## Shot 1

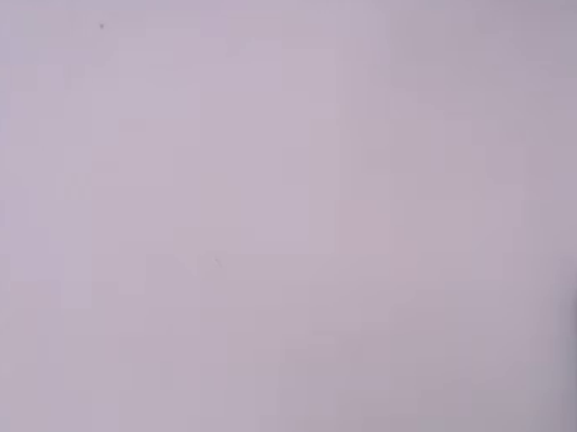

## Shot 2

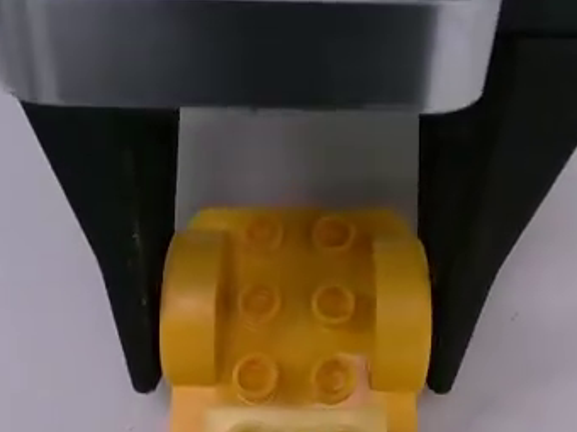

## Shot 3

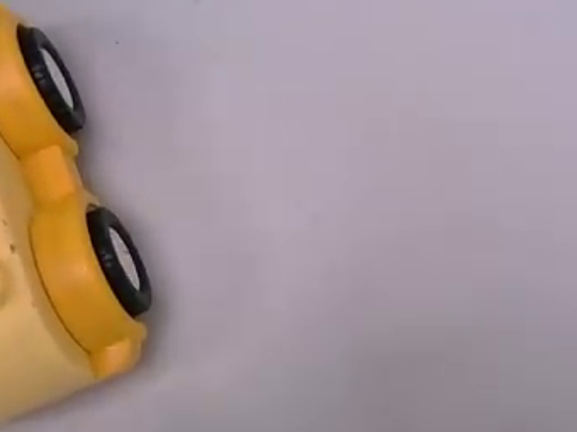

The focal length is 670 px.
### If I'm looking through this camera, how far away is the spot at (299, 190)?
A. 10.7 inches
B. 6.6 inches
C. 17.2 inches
B.

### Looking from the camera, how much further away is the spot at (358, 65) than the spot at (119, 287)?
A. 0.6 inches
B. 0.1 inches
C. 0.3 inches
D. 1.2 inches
D.

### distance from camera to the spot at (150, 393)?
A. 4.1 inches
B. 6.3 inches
B.

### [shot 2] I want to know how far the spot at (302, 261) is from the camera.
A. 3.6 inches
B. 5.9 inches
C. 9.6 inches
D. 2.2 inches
B.

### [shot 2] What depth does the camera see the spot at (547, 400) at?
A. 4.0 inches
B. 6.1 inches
B.

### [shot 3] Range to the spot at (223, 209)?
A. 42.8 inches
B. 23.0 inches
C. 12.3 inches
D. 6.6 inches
D.

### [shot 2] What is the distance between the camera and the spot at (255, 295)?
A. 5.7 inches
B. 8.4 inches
A.

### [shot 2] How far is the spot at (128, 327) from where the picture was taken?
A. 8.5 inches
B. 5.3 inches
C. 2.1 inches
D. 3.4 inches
B.

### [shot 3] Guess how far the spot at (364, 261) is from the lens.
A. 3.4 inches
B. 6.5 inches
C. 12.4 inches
B.

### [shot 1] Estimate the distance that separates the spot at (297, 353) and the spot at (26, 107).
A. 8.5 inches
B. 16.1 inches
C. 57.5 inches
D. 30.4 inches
A.

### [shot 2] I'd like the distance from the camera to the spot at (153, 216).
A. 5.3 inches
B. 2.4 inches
A.

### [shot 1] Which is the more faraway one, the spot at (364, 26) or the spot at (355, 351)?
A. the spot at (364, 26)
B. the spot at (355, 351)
A.

